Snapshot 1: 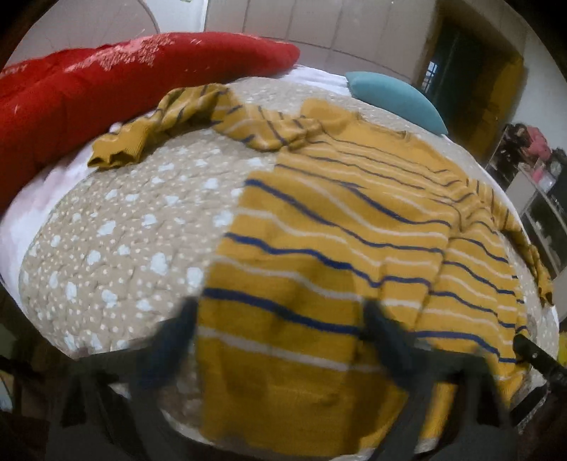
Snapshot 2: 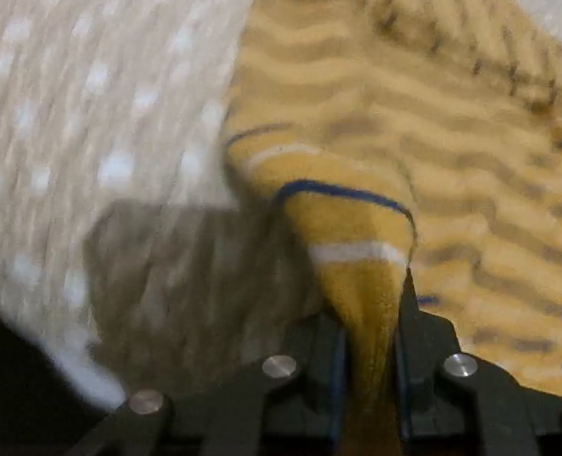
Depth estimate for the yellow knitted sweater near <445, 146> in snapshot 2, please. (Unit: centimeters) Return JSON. {"answer_cm": 23}
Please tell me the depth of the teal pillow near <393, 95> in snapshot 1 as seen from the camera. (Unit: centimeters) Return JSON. {"answer_cm": 56}
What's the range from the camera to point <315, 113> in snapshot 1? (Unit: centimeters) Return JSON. {"answer_cm": 28}
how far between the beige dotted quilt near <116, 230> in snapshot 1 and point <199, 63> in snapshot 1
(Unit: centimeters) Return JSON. {"answer_cm": 41}
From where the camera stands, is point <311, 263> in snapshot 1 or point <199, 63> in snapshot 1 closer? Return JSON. {"answer": "point <311, 263> in snapshot 1"}
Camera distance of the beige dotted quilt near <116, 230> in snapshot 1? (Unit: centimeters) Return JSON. {"answer_cm": 11}
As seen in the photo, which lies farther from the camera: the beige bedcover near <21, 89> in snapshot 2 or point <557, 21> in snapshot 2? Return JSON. {"answer": "point <557, 21> in snapshot 2"}
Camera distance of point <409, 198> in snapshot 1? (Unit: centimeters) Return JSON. {"answer_cm": 18}
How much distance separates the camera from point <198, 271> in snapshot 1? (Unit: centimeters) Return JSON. {"answer_cm": 11}
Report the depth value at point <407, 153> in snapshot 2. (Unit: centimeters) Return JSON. {"answer_cm": 22}
